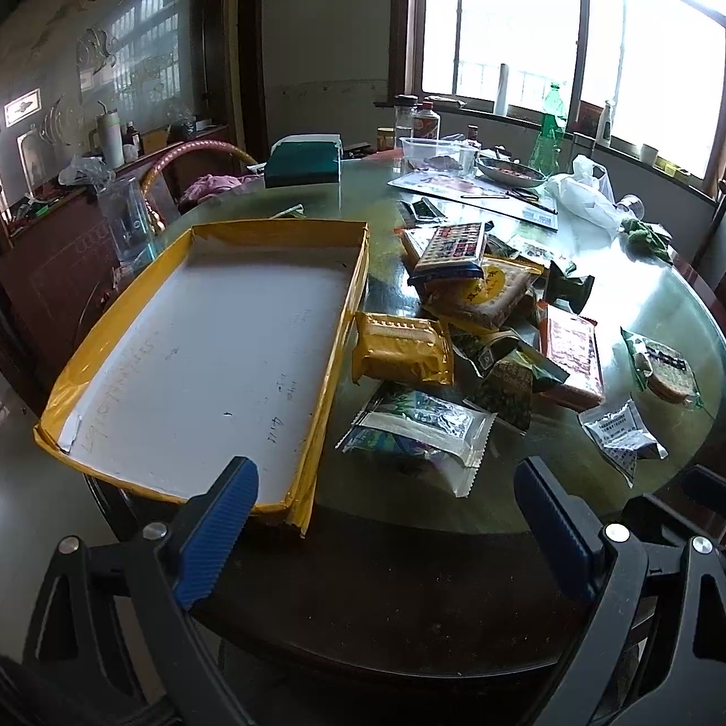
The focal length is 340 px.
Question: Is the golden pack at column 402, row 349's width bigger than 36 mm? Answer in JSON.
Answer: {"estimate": true}

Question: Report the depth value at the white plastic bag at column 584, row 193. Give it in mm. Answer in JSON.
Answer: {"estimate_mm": 523}

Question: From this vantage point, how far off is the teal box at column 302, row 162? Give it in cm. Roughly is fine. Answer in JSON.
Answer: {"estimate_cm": 53}

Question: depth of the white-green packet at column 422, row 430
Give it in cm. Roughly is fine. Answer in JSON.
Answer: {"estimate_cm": 20}

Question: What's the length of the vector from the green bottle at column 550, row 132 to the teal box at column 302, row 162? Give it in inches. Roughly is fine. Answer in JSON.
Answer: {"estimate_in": 27}

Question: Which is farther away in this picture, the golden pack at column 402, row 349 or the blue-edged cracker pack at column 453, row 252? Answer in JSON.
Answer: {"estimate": "blue-edged cracker pack"}

